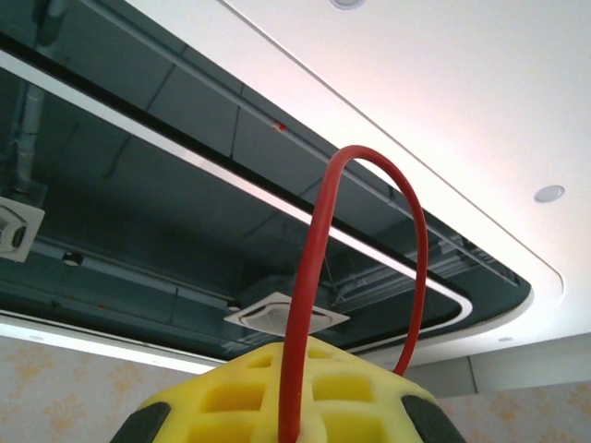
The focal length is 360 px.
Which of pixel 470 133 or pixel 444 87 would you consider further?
pixel 470 133

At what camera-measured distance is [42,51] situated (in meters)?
1.490

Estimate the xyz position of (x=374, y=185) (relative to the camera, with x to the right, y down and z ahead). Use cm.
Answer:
(47.7, -20.8, 207.7)

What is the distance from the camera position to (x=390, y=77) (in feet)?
4.439

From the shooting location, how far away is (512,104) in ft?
4.753

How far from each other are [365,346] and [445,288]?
144.9 centimetres

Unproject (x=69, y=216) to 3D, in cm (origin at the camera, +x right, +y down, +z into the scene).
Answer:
(-182.7, -4.9, 297.6)

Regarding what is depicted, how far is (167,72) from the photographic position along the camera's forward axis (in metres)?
1.714

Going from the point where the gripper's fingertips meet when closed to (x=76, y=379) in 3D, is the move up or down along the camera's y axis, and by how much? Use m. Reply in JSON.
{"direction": "down", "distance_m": 0.217}

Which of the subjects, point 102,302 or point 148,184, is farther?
point 102,302

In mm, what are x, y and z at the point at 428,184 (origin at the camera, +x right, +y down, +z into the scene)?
(684, -191, 1808)

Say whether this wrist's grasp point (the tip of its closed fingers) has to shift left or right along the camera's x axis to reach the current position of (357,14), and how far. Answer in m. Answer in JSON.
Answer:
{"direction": "right", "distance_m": 0.218}

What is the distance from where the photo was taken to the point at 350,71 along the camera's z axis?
1.339 metres

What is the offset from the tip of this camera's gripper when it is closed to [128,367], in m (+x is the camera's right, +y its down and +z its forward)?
(-0.285, 0.220, 0.537)

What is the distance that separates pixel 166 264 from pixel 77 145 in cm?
133.6

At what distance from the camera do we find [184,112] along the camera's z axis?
1.899 m

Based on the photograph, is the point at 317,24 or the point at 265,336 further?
the point at 265,336

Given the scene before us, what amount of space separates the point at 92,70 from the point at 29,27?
0.912 feet

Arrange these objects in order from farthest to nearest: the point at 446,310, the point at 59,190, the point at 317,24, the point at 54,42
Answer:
the point at 446,310 > the point at 59,190 > the point at 54,42 > the point at 317,24

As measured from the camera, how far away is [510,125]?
1.530 meters

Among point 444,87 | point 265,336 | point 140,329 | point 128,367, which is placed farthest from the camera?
point 265,336

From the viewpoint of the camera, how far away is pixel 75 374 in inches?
22.69

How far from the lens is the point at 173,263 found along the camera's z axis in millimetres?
3437

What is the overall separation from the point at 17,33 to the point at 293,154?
1383 millimetres

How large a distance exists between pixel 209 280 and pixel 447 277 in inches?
87.12

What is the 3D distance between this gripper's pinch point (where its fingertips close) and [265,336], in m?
4.441

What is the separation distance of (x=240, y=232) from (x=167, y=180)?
0.852 metres
